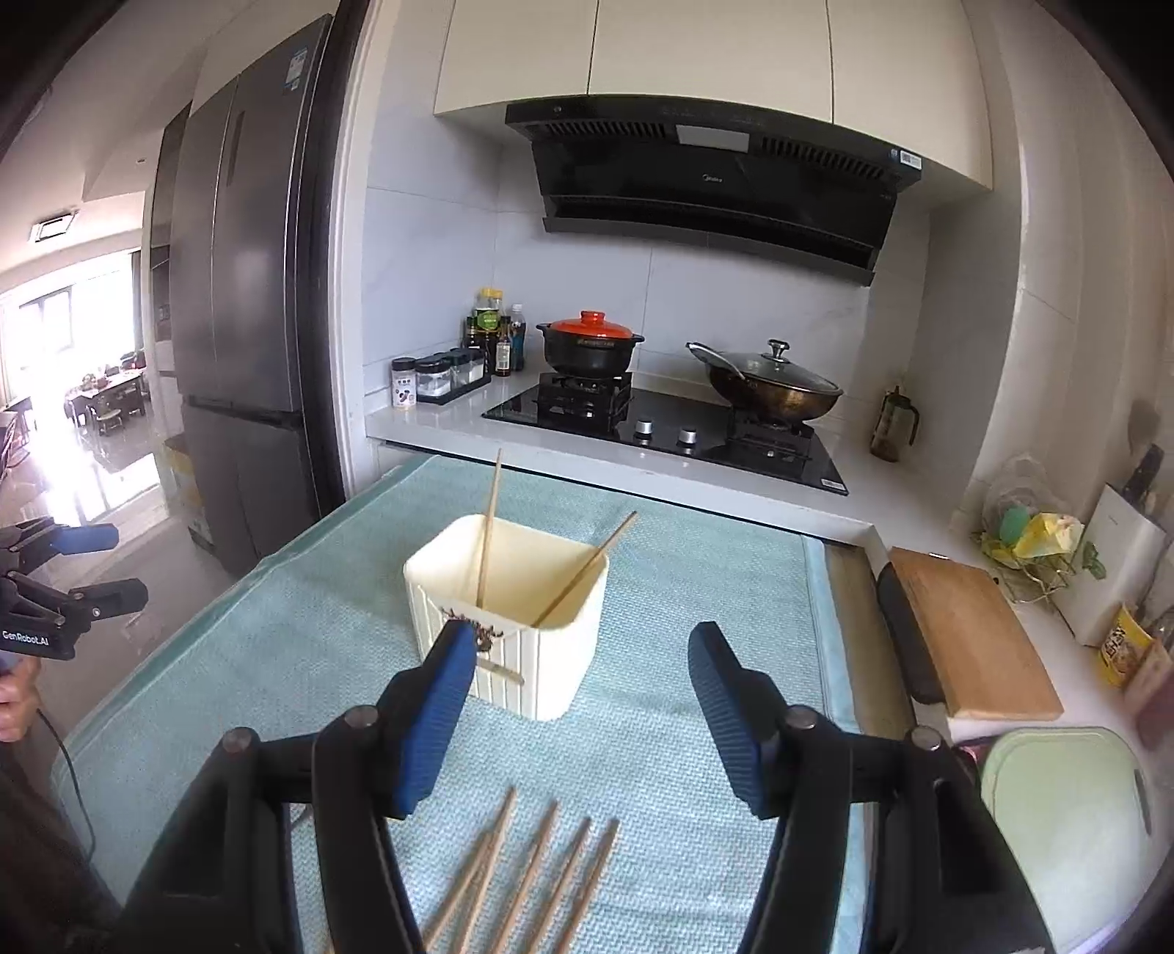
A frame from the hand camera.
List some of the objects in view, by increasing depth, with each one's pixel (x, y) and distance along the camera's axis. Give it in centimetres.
- cream plastic container: [527, 671], 35.5 cm
- black range hood: [757, 180], 78.2 cm
- seasoning jar: [403, 373], 90.6 cm
- black pot with red lid: [589, 346], 94.5 cm
- seasoning jar: [434, 373], 96.1 cm
- black gas stove: [613, 409], 100.4 cm
- seasoning jar: [461, 359], 105.2 cm
- seasoning jar: [488, 305], 121.4 cm

